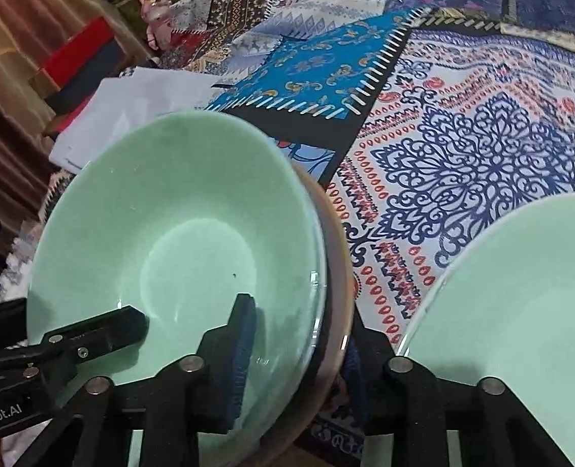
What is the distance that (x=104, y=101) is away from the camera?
1.819 ft

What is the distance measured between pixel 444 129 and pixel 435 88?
1.68 inches

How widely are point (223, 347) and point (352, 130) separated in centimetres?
14.7

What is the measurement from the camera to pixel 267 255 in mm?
122

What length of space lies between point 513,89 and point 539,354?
0.539 feet

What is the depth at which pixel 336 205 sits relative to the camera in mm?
158

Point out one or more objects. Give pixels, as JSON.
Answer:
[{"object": "green plate", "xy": [554, 324]}]

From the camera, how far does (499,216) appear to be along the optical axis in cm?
11.5

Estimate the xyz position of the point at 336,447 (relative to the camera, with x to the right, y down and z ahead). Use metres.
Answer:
(0.019, 0.083, 0.100)

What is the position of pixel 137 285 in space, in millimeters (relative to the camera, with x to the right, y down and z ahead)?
(-78, 27, 149)

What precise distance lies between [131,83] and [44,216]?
0.326 m

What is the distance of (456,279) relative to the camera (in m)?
0.089

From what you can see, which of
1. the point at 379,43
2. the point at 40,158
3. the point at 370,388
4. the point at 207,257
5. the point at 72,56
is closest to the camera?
the point at 370,388

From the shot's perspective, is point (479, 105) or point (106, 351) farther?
point (479, 105)

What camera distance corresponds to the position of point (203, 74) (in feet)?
1.565

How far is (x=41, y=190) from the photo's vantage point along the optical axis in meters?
1.157

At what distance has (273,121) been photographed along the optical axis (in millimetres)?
204

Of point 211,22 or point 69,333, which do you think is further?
point 211,22
